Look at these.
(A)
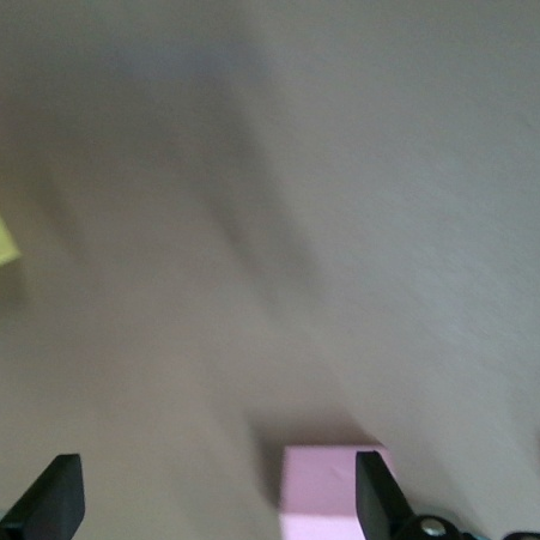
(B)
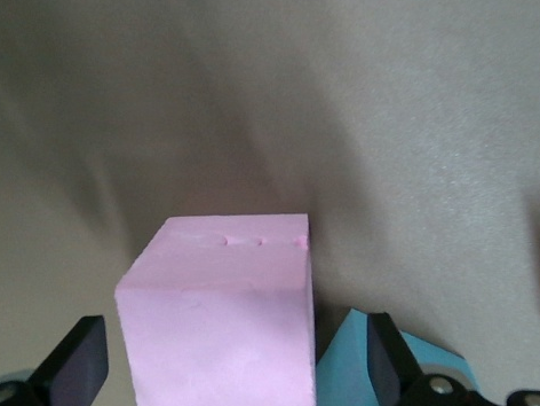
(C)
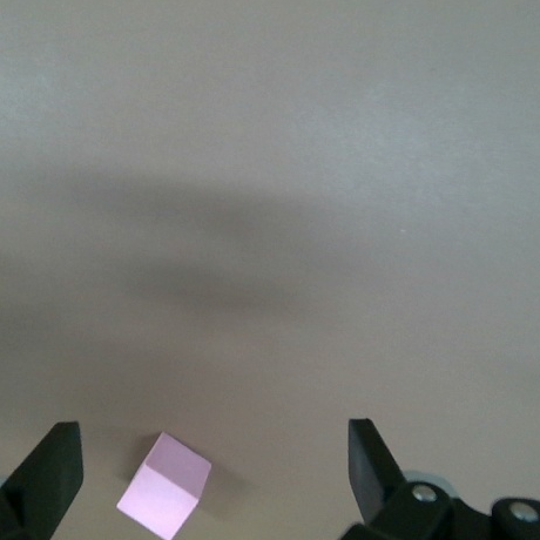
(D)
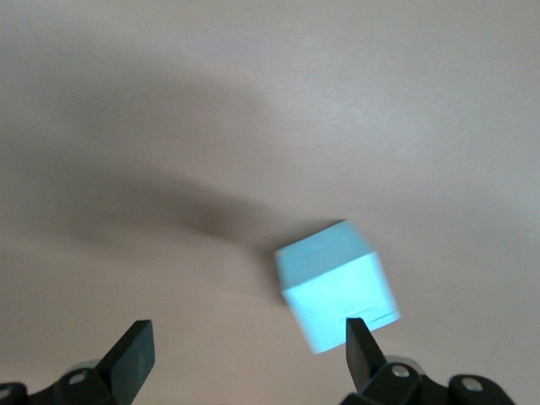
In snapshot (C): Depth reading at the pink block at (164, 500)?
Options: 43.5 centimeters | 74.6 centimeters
43.5 centimeters
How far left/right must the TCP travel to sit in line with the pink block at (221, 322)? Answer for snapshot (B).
0.3 centimeters left
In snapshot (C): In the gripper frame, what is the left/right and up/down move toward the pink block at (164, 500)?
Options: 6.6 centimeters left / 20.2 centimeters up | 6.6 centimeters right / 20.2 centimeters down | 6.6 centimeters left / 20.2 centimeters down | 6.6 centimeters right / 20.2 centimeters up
6.6 centimeters left / 20.2 centimeters down
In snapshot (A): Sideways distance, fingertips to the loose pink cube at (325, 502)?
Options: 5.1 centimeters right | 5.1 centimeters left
5.1 centimeters right
